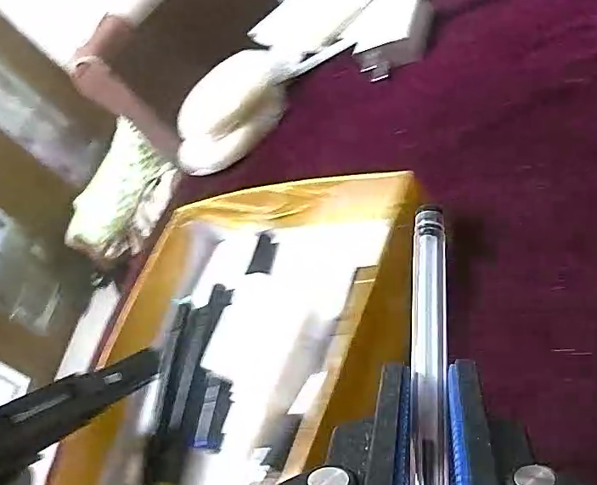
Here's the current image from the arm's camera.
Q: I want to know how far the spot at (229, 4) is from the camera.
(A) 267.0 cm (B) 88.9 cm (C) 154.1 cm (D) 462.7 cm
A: C
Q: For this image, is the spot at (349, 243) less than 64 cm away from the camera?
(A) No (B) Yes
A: B
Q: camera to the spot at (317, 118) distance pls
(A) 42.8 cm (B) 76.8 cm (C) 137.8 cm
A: A
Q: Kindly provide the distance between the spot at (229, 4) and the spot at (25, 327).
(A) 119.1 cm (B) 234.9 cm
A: B
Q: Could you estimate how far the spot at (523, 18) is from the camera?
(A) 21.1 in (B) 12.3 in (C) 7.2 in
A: B
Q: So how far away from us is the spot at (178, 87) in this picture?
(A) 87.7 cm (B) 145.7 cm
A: B
